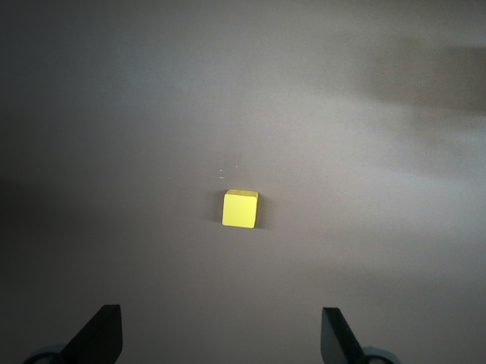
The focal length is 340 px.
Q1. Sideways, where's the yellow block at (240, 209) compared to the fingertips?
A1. 0.3 cm right.

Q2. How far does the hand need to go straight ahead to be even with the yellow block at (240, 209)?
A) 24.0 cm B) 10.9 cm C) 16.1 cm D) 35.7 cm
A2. D)

